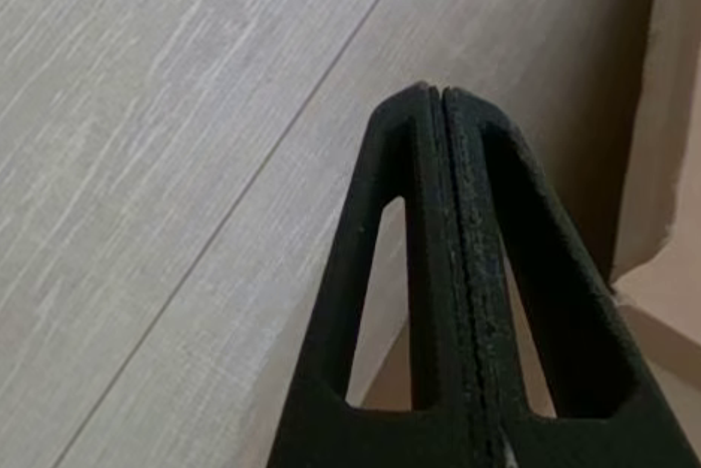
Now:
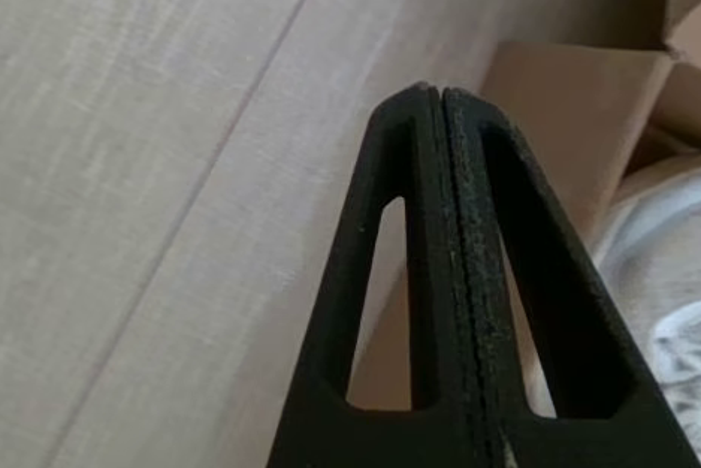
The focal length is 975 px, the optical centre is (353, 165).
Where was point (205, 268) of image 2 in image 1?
[146, 412]
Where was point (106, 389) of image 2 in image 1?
out of view
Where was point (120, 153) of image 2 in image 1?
[73, 290]
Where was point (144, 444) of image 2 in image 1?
out of view
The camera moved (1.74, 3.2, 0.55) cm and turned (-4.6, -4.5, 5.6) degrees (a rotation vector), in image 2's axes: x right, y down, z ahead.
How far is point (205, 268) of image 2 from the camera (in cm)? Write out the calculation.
Match in image 1: (146, 412)
Lens distortion: small
Without the rotation = (146, 412) rotated by (4.6, 4.5, -5.6) degrees = (248, 342)
Parallax in y = 342 - 268 = 74 px
Pixels from centre = 342 - 165 = 177 px
Depth = (focal length * move down - pixels from centre * move ahead) / parallax = (975 * 3.2 - 177 * 0.55) / 74 = (3120 - 97.35) / 74 = 3022.65 / 74 = 40.8 cm
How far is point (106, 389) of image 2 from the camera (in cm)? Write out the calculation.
Match in image 1: out of view, so can't triangulate
Depth: about 39.9 cm
